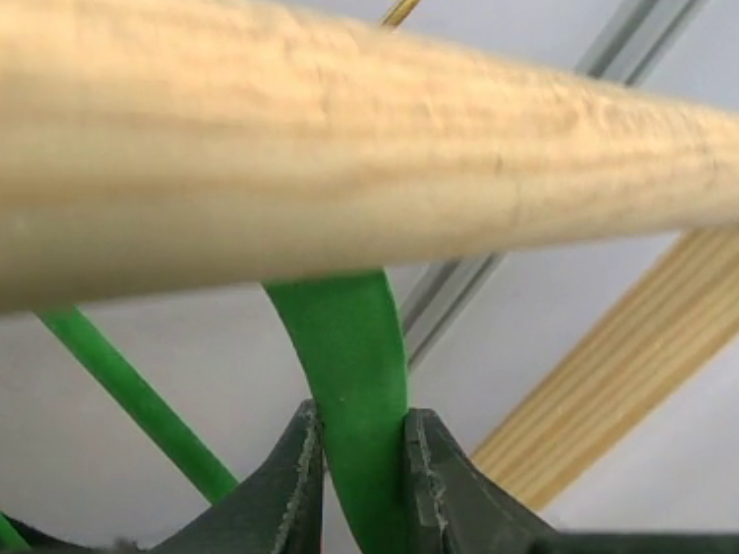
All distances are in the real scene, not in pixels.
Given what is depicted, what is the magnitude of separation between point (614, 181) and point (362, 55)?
0.186 ft

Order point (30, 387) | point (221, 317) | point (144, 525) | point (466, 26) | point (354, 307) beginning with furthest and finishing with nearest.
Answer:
point (144, 525)
point (221, 317)
point (30, 387)
point (466, 26)
point (354, 307)

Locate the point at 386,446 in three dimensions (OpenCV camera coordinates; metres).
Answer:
(0.003, 0.030, 0.134)

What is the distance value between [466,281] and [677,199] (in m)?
0.43

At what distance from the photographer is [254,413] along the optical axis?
0.59 metres

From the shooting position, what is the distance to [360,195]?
78 millimetres

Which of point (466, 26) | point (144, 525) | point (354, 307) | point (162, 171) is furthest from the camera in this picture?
point (144, 525)

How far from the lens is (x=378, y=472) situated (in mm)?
137

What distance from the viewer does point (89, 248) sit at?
60mm

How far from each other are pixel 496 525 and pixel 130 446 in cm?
49.1

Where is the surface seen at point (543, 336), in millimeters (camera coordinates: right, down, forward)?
(122, 43, 538)

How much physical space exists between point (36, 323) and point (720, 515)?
1.335ft

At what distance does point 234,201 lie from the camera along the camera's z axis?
0.07m

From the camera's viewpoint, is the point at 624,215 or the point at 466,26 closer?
the point at 624,215

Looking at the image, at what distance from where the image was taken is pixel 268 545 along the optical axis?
84mm

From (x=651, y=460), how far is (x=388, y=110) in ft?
1.49

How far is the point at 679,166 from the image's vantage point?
0.14 meters

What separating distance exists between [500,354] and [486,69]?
1.579 feet

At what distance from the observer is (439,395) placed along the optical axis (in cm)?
60.8

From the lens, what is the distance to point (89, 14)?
5.7 cm

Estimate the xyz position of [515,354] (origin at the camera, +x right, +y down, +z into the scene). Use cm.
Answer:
(10.6, 5.7, 55.4)

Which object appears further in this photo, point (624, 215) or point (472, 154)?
point (624, 215)

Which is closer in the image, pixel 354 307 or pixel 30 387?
pixel 354 307
